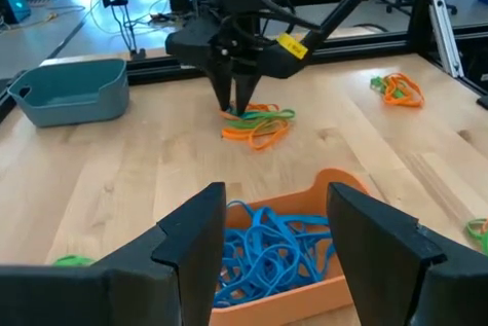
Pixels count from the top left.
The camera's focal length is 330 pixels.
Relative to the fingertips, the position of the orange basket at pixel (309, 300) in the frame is lower.
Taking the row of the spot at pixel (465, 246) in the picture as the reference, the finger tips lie above it.
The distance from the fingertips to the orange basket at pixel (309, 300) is 13.2 centimeters.
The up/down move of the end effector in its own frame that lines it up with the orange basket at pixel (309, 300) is 11.0 centimeters down.
